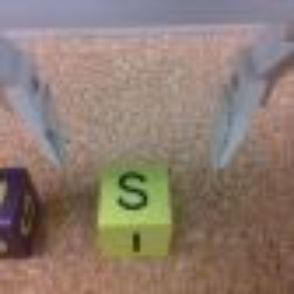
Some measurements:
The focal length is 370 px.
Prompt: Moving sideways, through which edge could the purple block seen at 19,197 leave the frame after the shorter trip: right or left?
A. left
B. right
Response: A

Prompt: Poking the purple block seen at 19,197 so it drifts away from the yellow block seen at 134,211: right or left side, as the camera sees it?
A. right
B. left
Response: A

